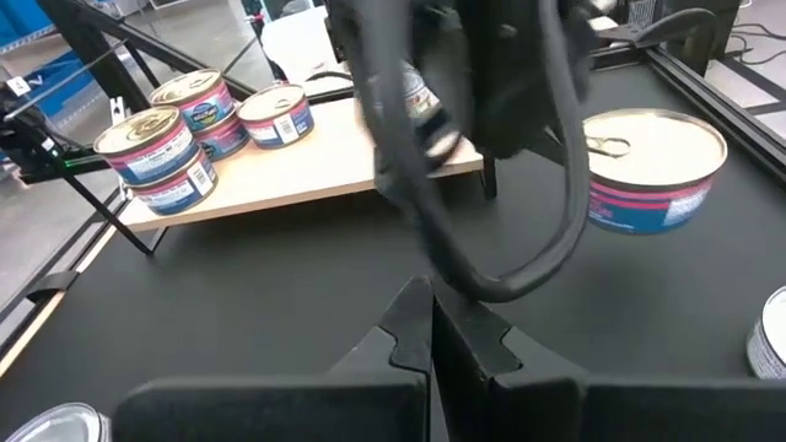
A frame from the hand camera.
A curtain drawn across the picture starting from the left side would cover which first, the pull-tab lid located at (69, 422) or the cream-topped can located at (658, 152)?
The pull-tab lid.

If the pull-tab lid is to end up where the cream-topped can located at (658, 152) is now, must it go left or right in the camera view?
Right.

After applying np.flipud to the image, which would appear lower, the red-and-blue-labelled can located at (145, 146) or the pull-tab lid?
The red-and-blue-labelled can.

